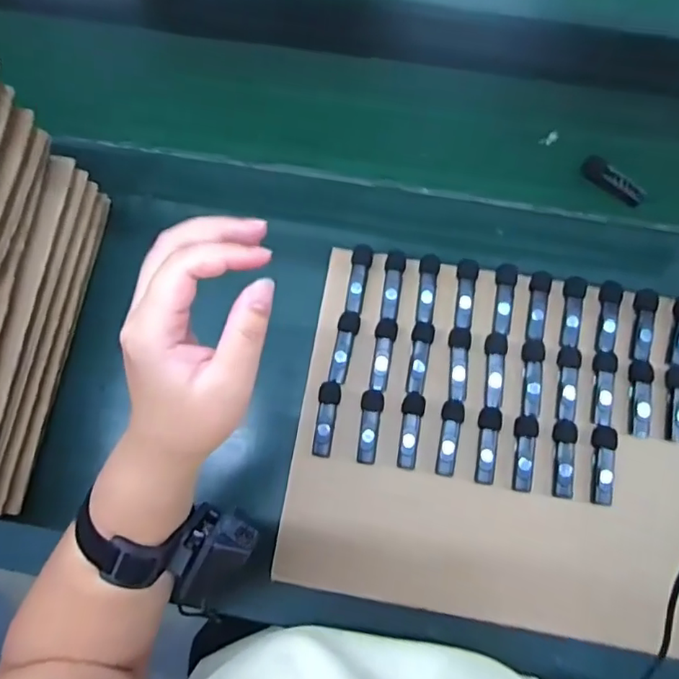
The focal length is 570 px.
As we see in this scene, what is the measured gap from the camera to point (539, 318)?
20.08 inches

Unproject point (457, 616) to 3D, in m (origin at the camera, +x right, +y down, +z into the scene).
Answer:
(0.099, 0.232, 0.475)

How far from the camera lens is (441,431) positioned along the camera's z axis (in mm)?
485

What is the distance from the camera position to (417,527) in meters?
0.475

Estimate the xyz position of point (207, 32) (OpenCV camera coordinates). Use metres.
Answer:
(-0.190, -0.444, 0.818)

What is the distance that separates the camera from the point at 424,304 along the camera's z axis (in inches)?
20.28

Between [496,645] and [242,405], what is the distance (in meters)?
0.331

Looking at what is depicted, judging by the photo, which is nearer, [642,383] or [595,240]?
[642,383]

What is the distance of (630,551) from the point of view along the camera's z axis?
45.7cm

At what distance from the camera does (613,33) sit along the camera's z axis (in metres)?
0.710

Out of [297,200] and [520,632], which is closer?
[520,632]

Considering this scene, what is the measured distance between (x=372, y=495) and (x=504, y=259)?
0.244m

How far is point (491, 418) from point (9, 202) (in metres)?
0.423

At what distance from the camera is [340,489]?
0.486 m

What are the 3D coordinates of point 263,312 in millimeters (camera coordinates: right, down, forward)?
(-37, -13, 279)

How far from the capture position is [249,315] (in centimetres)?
27.4

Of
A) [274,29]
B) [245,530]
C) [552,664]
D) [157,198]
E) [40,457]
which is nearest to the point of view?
[245,530]

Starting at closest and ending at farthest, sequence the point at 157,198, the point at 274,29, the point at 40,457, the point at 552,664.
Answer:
the point at 552,664 → the point at 40,457 → the point at 157,198 → the point at 274,29

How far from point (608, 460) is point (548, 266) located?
17.8 cm

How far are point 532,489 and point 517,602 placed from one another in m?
0.095

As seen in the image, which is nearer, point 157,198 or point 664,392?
point 664,392

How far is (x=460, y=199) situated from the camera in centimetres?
56.5

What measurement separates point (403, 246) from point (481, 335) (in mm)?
110
